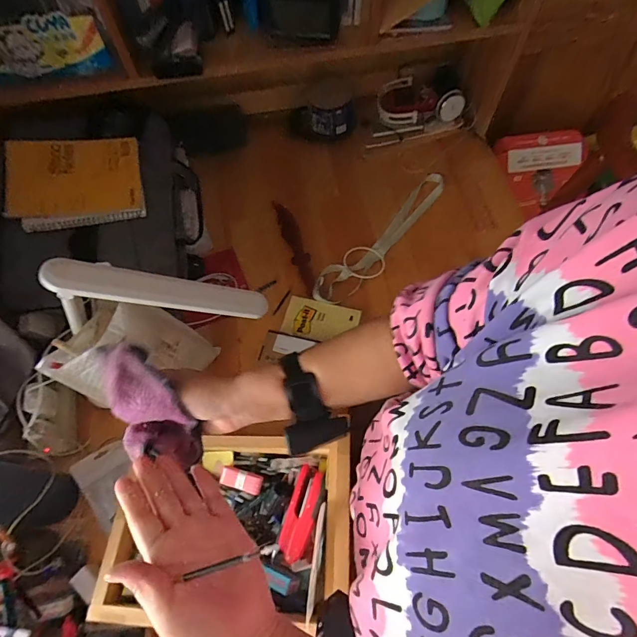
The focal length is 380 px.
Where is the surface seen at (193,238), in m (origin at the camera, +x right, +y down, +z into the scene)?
(-0.272, -0.173, 0.829)

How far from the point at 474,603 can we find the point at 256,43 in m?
0.914

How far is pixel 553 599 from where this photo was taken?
0.172m

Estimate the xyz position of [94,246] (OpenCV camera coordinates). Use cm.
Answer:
(-41.4, -13.2, 70.6)

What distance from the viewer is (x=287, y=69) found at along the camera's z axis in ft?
2.716

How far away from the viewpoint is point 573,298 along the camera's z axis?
22.1cm

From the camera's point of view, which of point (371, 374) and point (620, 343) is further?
point (371, 374)

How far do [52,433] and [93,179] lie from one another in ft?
1.552

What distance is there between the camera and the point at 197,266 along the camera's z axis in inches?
32.76

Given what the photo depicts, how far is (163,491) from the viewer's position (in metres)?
0.338

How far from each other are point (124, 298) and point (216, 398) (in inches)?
7.69

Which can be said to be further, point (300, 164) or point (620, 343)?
point (300, 164)

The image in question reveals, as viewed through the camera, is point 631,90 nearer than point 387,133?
No

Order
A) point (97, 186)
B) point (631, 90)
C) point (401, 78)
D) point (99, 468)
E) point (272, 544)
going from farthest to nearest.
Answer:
point (631, 90) > point (401, 78) > point (97, 186) > point (99, 468) > point (272, 544)

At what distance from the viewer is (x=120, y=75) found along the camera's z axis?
66.8cm

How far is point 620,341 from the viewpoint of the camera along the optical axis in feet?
0.607

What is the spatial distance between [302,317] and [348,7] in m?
0.576

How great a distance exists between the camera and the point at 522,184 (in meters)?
1.034

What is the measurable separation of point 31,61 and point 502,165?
103.7cm

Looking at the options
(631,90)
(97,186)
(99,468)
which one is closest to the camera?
(99,468)

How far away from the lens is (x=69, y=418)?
67.6 centimetres

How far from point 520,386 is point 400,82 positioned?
96.5cm

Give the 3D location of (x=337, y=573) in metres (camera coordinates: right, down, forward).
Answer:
(0.022, 0.295, 0.442)
